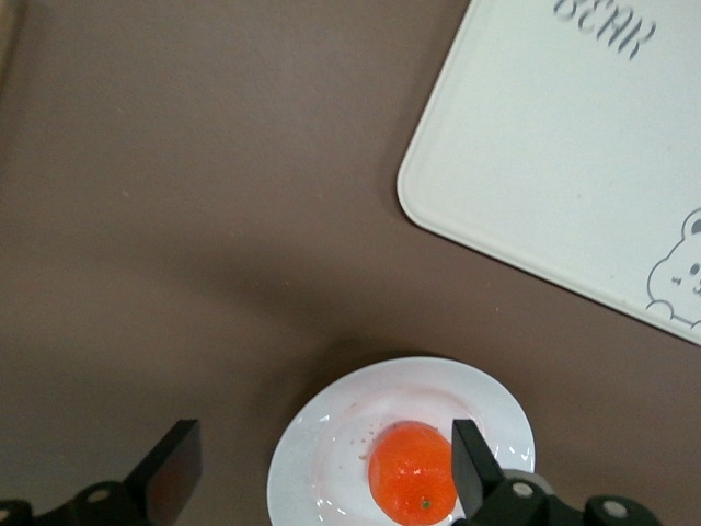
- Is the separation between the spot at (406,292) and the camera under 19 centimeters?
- No.
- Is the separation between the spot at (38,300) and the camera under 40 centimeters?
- Yes.
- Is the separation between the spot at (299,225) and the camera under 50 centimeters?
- Yes.
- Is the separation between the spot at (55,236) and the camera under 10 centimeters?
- No.
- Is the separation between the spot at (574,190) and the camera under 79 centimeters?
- Yes.
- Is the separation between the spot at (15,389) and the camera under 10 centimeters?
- No.
